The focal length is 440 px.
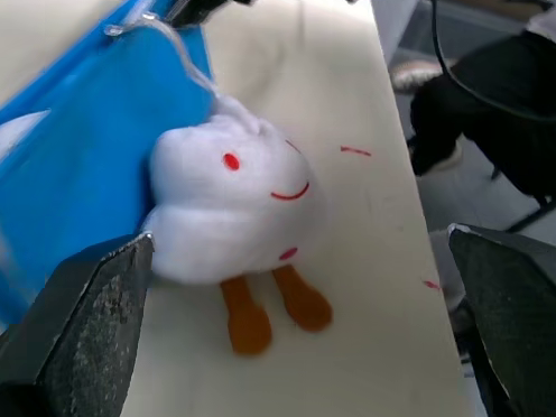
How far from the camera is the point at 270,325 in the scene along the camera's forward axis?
0.586 feet

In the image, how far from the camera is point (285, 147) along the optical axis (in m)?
0.176

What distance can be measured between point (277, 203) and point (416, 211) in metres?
0.114

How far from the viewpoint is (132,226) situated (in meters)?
0.161

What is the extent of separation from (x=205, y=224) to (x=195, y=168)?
2.0 centimetres

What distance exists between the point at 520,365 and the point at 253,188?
0.331 ft

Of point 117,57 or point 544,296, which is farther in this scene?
point 117,57

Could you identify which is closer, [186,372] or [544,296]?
[544,296]

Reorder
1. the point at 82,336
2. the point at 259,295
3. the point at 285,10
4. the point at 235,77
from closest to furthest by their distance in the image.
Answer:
the point at 82,336
the point at 259,295
the point at 235,77
the point at 285,10

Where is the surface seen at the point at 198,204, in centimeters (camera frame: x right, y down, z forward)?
(-2.8, -0.1, 15.3)

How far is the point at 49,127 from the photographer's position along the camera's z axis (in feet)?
0.394

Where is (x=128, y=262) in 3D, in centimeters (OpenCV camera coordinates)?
(-2.9, 1.1, 8.5)

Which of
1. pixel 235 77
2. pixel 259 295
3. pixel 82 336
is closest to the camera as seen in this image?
pixel 82 336

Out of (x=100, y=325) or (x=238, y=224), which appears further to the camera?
(x=238, y=224)

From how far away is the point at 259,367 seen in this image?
16.6cm

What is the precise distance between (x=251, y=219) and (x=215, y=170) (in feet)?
0.073

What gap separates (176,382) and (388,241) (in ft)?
0.411

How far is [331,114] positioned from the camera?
0.297 meters

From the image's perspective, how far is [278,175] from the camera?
16.6 cm

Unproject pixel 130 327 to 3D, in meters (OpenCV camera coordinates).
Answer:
(-0.029, 0.023, 0.085)

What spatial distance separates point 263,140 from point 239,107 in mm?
20

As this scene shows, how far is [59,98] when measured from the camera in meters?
0.127

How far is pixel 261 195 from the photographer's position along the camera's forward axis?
160 millimetres
